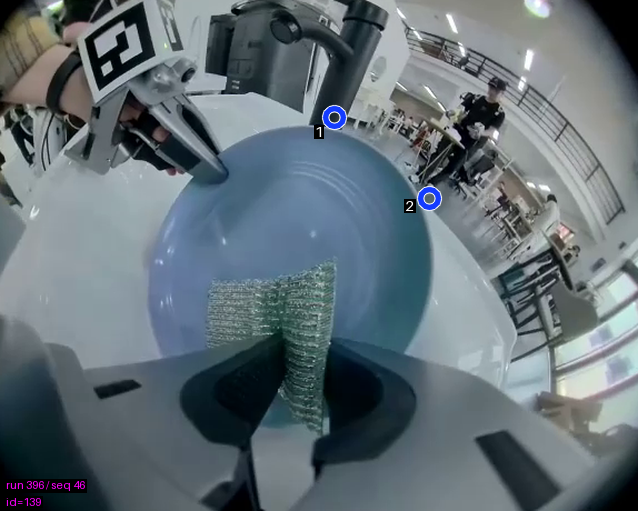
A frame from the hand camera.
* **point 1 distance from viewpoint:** 15.3 centimetres
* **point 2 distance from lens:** 173.9 centimetres
